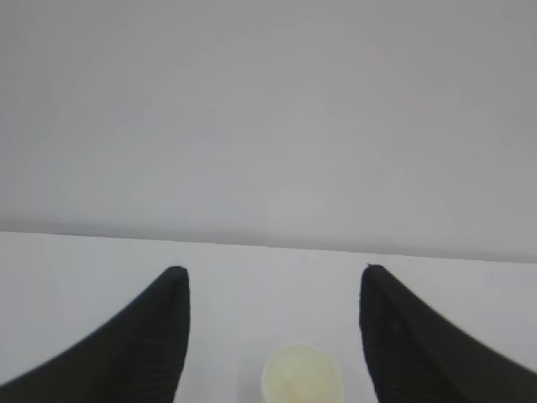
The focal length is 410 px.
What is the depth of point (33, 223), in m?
0.615
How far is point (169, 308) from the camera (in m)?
0.096
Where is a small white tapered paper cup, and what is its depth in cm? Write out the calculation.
Position in the image: (302, 374)
Endpoints: (263, 374), (340, 374)
Span in pixels = 340 - 263 = 77 px
Actual span ≈ 6.8 cm
Depth = focal length · actual span / span in pixels = 410 · 6.8 / 77 = 36.2 cm
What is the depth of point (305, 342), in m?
0.476
